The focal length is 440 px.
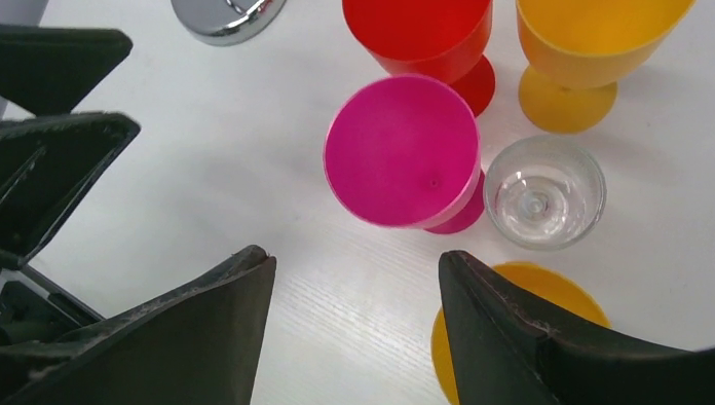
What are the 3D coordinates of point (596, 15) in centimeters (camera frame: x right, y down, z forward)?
(14.5, -11.3, 26.4)

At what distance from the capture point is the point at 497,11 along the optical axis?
38.9 cm

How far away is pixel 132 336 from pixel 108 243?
501 millimetres

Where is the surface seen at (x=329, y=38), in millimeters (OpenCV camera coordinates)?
(-28, -163, 441)

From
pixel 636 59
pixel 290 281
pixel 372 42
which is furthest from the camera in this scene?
pixel 290 281

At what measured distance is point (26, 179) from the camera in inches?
7.47

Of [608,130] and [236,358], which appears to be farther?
[608,130]

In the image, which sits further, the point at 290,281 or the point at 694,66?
the point at 290,281

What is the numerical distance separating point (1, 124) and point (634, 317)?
406 mm

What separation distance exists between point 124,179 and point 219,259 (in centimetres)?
16.0

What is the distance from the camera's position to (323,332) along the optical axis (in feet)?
1.35

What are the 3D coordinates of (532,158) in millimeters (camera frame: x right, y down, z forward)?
(106, -26, 266)

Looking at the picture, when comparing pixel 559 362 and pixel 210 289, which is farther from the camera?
pixel 210 289

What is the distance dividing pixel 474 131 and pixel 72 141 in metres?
0.19

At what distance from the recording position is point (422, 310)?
385 millimetres

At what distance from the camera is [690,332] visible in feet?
1.05

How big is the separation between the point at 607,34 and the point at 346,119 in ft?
0.55

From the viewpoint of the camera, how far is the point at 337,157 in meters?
0.25

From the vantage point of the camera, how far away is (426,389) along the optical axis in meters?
0.38

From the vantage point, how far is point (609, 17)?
259 millimetres

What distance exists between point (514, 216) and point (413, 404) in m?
0.20

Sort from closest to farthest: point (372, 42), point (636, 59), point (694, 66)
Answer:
1. point (636, 59)
2. point (372, 42)
3. point (694, 66)

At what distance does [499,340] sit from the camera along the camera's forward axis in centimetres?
8.8
